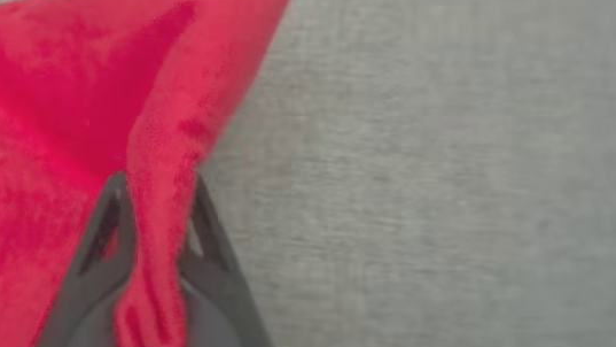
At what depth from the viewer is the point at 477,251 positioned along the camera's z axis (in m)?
0.12

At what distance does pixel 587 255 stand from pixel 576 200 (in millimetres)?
11

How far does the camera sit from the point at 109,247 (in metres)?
0.08

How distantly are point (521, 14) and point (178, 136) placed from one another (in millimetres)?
99

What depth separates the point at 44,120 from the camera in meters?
0.11

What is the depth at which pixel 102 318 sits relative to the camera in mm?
68

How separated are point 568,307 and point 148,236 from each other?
0.08 meters

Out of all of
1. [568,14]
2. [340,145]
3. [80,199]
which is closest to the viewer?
[80,199]

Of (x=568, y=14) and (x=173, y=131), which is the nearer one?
(x=173, y=131)

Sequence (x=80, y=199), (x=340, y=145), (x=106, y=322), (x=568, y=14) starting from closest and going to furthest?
(x=106, y=322)
(x=80, y=199)
(x=340, y=145)
(x=568, y=14)

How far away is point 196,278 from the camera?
0.08 meters

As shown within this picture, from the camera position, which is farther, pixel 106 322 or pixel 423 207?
pixel 423 207

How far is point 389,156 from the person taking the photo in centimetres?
12.8

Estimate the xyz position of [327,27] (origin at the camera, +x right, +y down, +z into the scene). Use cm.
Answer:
(0.4, -3.5, 14.0)

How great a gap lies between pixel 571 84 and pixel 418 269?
0.189 ft

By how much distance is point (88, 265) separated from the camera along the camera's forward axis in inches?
2.95

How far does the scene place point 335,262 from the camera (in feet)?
0.38

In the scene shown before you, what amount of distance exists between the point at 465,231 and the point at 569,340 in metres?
0.03

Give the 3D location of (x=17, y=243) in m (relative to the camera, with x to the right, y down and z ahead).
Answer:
(-0.056, 0.014, 0.102)

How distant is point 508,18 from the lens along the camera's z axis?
0.15 metres

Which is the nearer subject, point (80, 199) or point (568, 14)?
point (80, 199)

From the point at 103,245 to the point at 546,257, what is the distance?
0.283 ft

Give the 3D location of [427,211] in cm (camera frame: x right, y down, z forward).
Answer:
(2.2, 0.7, 12.4)
